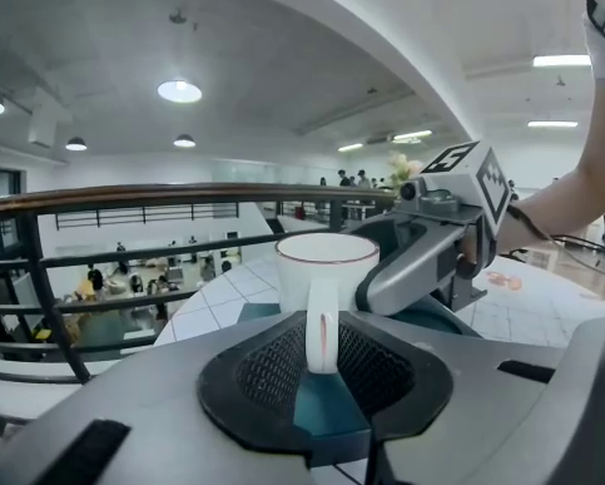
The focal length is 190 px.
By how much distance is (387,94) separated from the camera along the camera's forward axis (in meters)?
3.31

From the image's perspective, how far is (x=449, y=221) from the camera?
126 mm

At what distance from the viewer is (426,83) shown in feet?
4.13

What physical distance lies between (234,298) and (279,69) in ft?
13.86

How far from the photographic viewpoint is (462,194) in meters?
0.13

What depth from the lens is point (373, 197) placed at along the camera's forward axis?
1.06 meters

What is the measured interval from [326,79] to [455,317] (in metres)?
4.52

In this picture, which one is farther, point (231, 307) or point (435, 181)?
point (231, 307)

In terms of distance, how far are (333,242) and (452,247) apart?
92mm

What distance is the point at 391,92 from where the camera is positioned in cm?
322.2

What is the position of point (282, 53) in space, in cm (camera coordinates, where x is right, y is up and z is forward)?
(-41.1, 319.2, 233.5)

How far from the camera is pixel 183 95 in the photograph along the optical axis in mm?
1617

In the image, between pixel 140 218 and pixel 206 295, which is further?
pixel 140 218

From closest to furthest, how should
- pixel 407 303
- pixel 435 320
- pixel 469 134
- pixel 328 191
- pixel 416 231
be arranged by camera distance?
pixel 407 303 < pixel 416 231 < pixel 435 320 < pixel 328 191 < pixel 469 134

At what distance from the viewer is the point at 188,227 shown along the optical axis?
5.30m

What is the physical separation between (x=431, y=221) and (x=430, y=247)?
44 millimetres

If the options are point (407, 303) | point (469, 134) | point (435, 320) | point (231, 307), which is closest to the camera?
point (407, 303)

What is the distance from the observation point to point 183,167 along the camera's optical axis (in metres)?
4.86

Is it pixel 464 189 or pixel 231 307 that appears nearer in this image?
pixel 464 189

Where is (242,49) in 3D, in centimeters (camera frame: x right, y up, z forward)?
(-107.9, 314.2, 217.7)

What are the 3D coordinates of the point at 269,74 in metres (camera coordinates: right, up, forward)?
(-0.725, 3.346, 2.974)

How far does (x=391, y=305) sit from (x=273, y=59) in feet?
13.48

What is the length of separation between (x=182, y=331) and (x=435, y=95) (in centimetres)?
265.6
